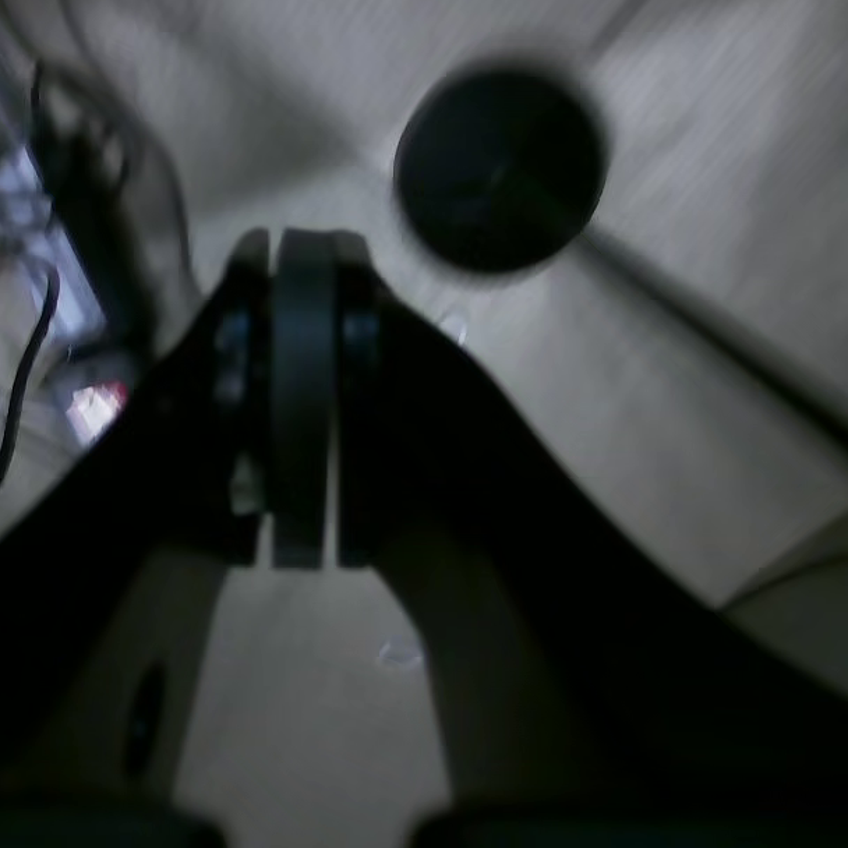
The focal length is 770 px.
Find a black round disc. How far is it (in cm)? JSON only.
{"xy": [500, 168], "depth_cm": 76.9}
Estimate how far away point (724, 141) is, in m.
0.805
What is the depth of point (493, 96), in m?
0.741
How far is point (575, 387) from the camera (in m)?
0.916
